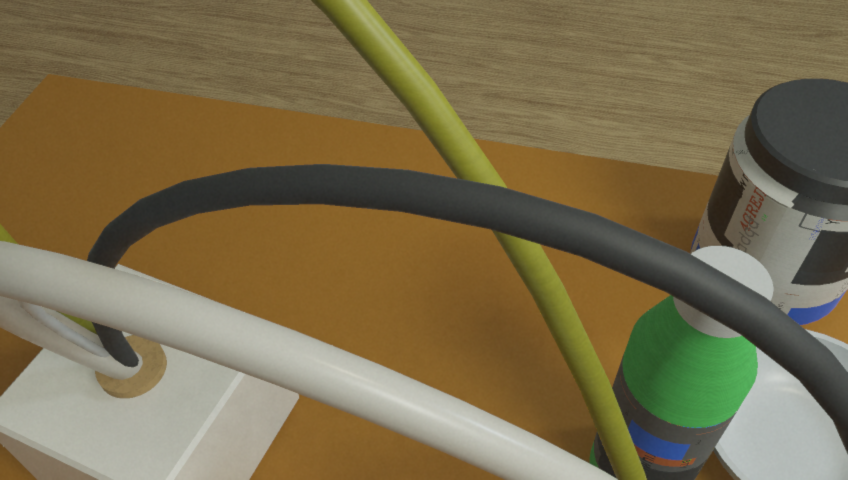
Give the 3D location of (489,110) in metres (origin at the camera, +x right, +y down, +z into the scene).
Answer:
(0.128, -0.254, 1.491)

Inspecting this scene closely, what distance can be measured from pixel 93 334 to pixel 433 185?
0.210 meters

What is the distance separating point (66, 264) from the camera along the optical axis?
7.11 inches

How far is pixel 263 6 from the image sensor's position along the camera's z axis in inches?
68.51

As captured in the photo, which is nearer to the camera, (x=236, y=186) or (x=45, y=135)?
(x=236, y=186)

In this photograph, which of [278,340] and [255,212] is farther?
[255,212]

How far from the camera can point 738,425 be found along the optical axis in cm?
38.4

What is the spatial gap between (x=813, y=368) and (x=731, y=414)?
0.154 m

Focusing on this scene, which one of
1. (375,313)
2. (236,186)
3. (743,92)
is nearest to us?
(236,186)

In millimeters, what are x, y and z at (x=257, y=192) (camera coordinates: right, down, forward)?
(-36, -10, 166)

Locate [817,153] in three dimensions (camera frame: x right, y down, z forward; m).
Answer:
(0.183, -0.040, 0.354)

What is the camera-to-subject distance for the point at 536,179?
505mm

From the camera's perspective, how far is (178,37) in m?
1.668

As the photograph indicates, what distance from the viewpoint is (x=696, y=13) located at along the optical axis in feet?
5.544

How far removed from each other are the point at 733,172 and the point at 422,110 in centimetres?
26.3

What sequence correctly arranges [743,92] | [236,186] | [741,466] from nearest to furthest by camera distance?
[236,186] → [741,466] → [743,92]

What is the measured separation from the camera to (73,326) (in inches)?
11.41

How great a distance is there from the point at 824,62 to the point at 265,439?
1.567m

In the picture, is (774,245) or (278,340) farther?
(774,245)

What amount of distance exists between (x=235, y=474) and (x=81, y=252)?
198 mm

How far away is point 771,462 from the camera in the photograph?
1.219 feet

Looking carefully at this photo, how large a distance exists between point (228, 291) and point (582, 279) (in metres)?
0.210

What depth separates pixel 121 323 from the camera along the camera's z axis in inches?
6.95
